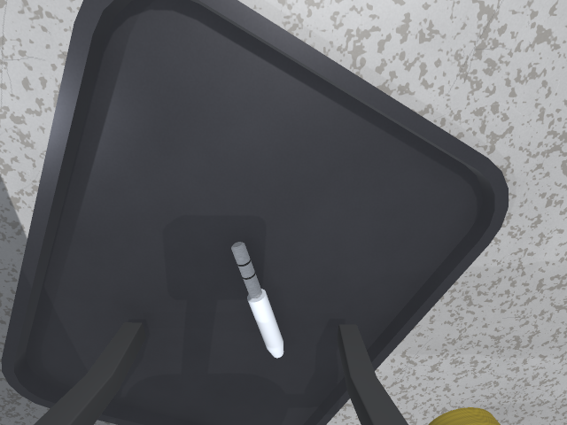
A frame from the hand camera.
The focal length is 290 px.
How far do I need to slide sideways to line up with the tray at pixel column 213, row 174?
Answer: Left: 0.8 cm
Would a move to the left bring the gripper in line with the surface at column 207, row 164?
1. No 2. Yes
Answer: 2. Yes
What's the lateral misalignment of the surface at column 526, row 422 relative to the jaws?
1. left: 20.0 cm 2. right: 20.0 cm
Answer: 2. right: 20.0 cm
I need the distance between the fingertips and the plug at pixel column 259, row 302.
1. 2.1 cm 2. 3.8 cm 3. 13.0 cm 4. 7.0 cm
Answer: 1. 2.1 cm
